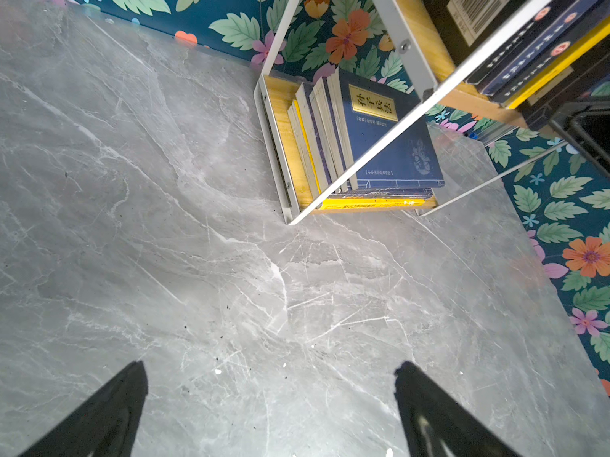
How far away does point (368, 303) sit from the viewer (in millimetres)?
357

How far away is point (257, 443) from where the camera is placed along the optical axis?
0.740 ft

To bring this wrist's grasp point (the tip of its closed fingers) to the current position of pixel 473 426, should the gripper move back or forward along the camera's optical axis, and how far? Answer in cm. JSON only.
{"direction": "back", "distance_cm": 2.5}

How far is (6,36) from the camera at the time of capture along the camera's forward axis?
0.228m

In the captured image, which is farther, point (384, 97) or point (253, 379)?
point (384, 97)

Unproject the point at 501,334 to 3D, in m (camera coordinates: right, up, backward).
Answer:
(0.337, -0.174, -0.492)

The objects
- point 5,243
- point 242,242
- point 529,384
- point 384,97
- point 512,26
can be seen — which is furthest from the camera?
point 529,384

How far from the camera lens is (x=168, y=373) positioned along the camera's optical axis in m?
0.206

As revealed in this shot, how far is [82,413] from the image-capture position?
0.061 m

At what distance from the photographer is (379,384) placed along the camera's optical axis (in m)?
0.319

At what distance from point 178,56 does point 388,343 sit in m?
0.461

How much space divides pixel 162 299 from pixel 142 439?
0.332ft

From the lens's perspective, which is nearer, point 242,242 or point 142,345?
point 142,345

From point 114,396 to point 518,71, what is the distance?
27.3cm

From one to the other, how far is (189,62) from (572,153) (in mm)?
892

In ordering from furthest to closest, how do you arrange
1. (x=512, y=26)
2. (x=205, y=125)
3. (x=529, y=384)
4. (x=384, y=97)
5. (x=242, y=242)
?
(x=529, y=384) > (x=384, y=97) > (x=205, y=125) > (x=242, y=242) > (x=512, y=26)

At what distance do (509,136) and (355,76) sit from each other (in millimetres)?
722

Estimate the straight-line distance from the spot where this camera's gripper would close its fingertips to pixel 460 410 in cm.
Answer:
5.8

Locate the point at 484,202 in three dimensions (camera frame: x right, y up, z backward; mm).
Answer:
(420, 59, -671)

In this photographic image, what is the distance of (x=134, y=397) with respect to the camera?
0.078 m

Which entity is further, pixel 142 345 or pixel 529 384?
pixel 529 384

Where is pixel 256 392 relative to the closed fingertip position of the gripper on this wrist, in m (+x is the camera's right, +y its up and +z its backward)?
(-0.035, -0.096, -0.148)

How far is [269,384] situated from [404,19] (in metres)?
0.299

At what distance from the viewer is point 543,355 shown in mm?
542

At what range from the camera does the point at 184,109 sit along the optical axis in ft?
1.019

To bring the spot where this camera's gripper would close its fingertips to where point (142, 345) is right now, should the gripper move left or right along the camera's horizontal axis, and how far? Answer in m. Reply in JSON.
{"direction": "left", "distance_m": 0.127}

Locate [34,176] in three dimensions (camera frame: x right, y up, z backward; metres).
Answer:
(-0.244, 0.044, -0.201)
